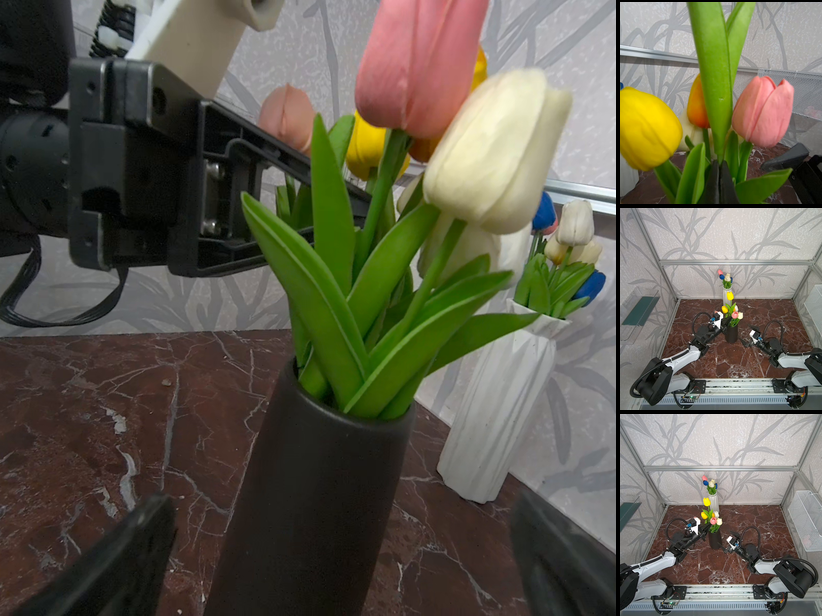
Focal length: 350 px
1. I need the actual distance from the spot at <480, 463> to the black vase seen at <311, 507>, not the on-screen one.
34.8 cm
2. I need the actual distance from the white ribbed vase seen at <497, 406> to the spot at <53, 370>, not the on-screen one.
56.7 cm
3. I need the actual distance from the spot at <441, 134> to the spot at <470, 512>, not the on-screen one.
44.8 cm
4. I need the actual distance from the spot at <469, 95> to the spot at <305, 501>, not the on-screen one.
16.4 cm
5. how far away is the white ribbed vase seen at <497, 406> from the camera in this shot
39.6 cm
6. What's the z-distance of the spot at <480, 463> from the camera?
41.4 cm
7. Need the closer of the spot at <305, 501> and the spot at <53, 370> to the camera.
The spot at <305, 501>
